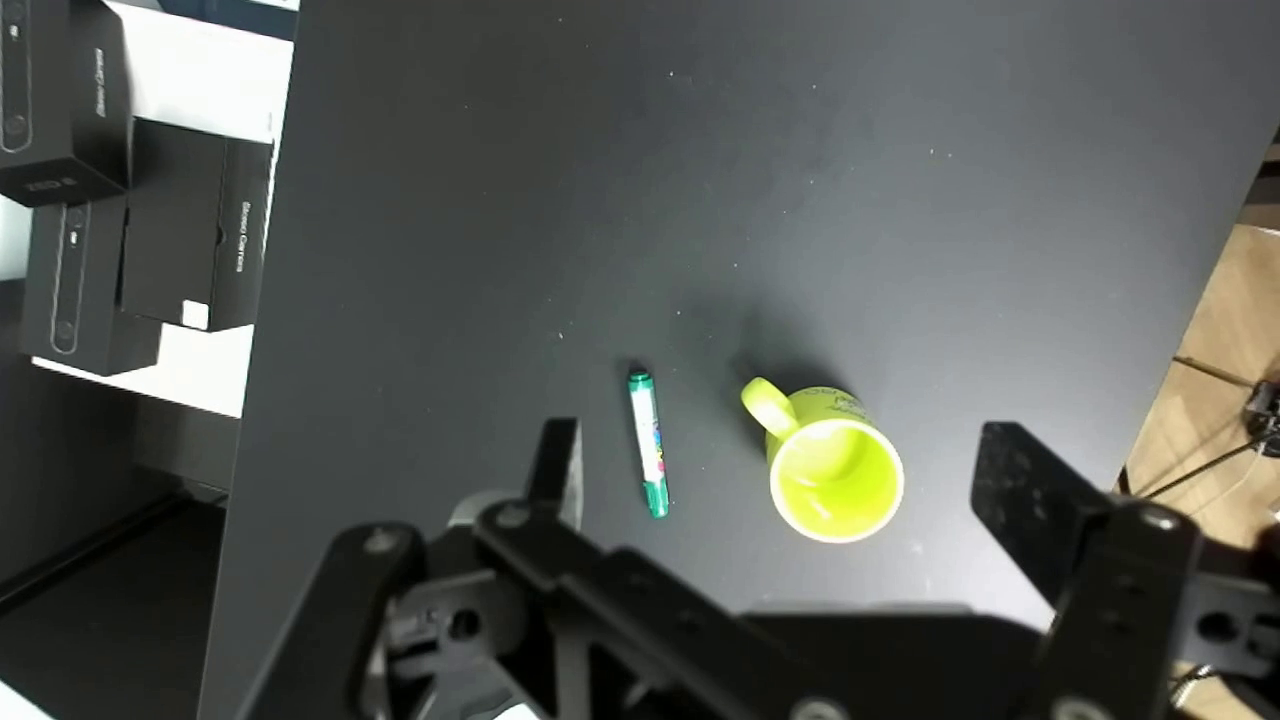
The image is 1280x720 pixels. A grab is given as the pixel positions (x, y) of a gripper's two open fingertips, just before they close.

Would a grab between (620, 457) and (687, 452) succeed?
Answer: Yes

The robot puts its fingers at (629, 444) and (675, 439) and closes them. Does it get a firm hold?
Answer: Yes

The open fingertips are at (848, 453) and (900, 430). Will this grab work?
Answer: Yes

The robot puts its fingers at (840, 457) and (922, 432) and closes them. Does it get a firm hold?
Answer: Yes

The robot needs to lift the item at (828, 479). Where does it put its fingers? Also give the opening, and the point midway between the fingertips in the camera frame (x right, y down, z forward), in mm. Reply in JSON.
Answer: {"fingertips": [[760, 452], [890, 424]], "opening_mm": 90, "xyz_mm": [125, 52, 506]}

